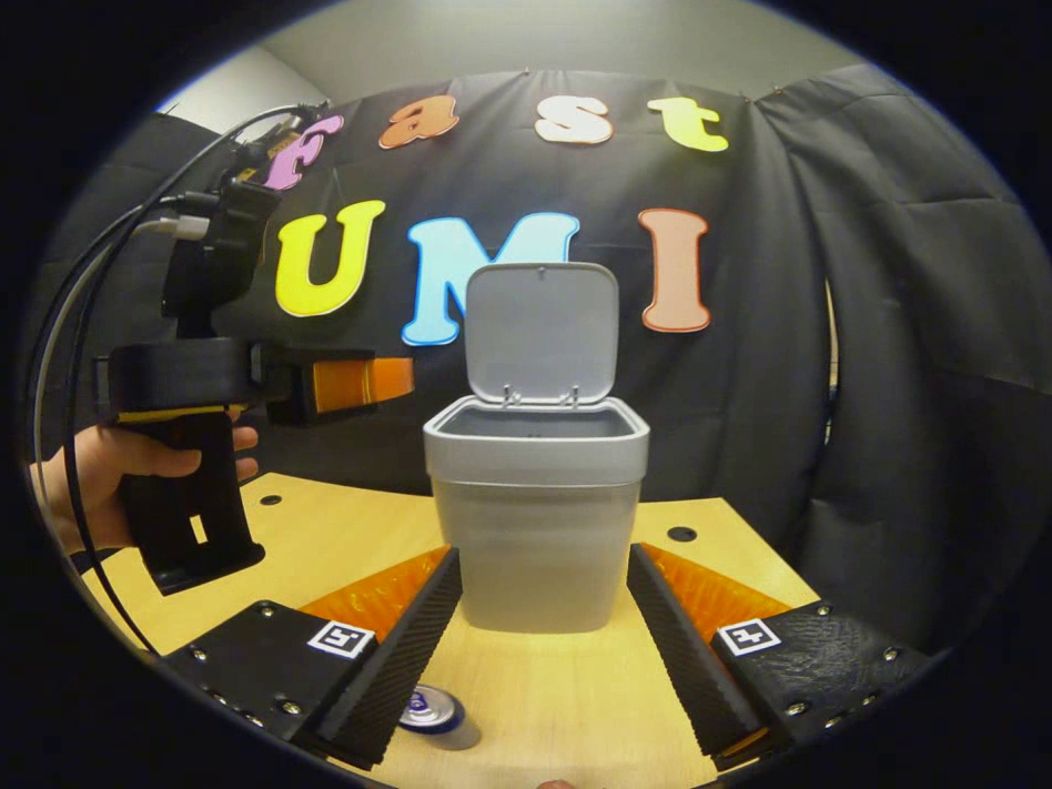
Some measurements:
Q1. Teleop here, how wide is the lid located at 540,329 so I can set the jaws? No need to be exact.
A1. Around 8 inches, I'd say.

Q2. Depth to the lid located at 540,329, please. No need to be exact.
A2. Roughly 17 inches.

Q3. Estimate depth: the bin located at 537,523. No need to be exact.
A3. Estimated at 11 inches.

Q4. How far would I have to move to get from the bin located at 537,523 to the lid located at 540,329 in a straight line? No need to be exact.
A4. Approximately 10 inches.

